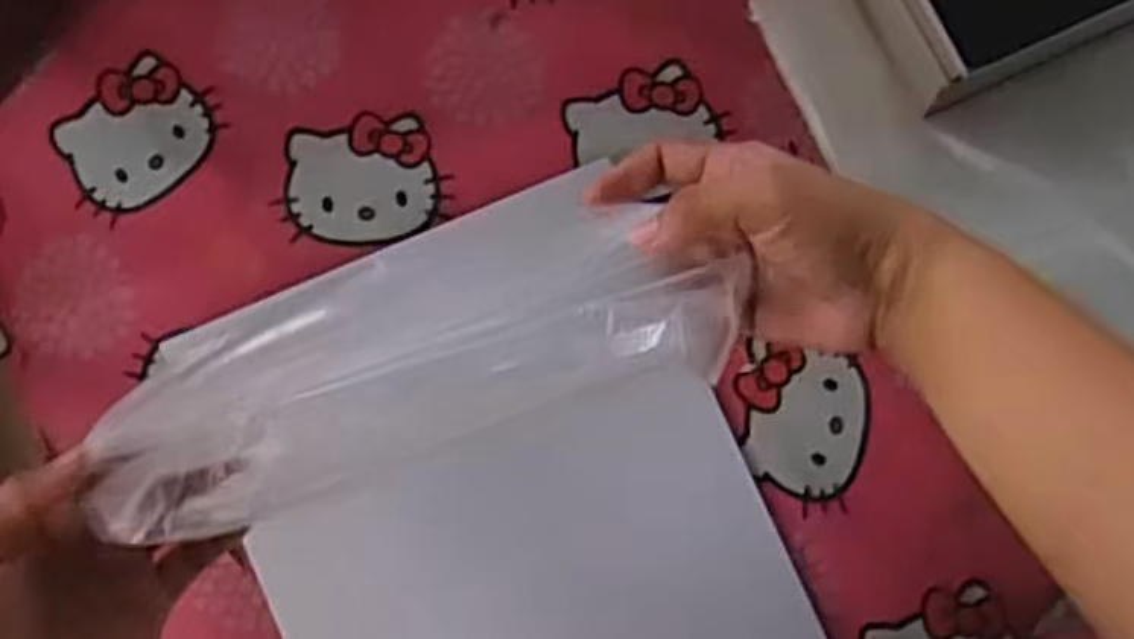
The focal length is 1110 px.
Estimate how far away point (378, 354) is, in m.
0.411
